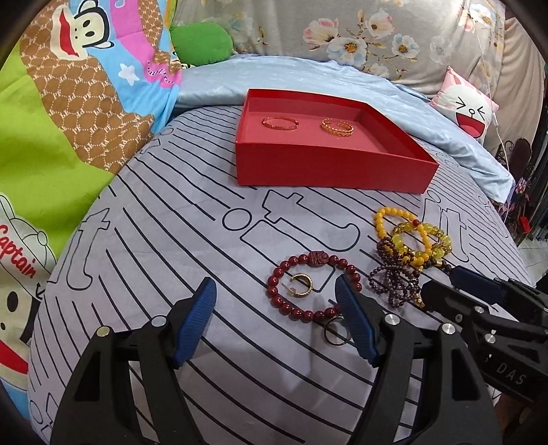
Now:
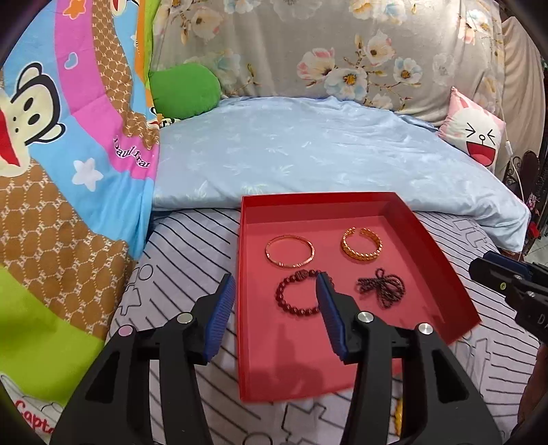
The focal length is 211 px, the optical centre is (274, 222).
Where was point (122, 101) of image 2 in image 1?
[154, 38]
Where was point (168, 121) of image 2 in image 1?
[185, 65]
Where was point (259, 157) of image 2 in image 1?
[263, 80]
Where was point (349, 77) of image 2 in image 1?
[350, 45]
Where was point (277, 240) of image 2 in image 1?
[272, 119]
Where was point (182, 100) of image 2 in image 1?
[198, 50]
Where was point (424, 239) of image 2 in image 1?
[387, 126]
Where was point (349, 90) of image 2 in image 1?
[349, 57]
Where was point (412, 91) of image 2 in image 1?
[408, 64]
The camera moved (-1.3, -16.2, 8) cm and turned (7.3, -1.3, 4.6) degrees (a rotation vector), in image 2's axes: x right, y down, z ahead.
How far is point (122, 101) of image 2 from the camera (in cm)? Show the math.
Same point in image 1: (154, 38)
Lens distortion: too large to triangulate
Estimated depth ≈ 34.1 cm
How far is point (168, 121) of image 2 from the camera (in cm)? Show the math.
Same point in image 1: (185, 65)
Lens distortion: too large to triangulate
Estimated depth ≈ 64.7 cm
